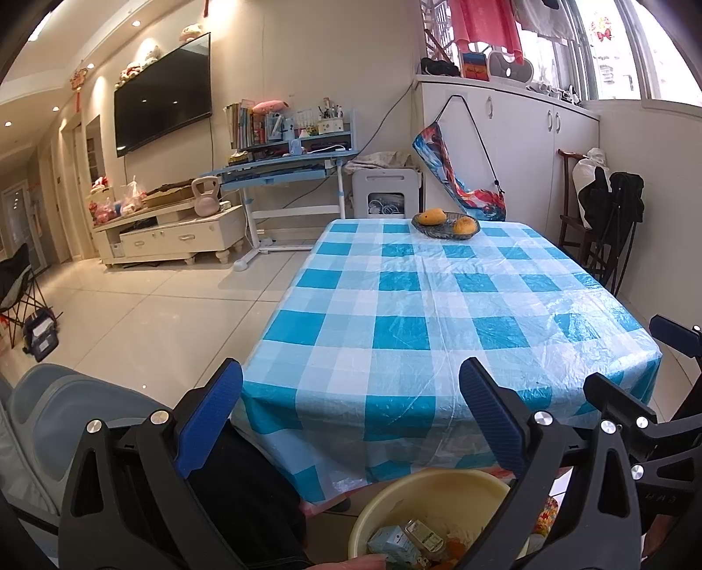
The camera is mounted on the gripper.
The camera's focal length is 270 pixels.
1. Say the depth of point x=560, y=156.
approx. 41.5 in
2. Measured from the camera, is point x=464, y=348 farther than point x=314, y=211?
no
3. Now determine: point x=202, y=154 or point x=430, y=360, which is farther from the camera?
point x=202, y=154
4. How far into the scene is point x=246, y=403, counting from the camera?
approx. 8.1 in
5. What's the z-distance of point x=190, y=190 from the camera?
approx. 55.0 in
6. Say how far point x=560, y=156 is from point x=246, y=403.
approx. 68.9 in
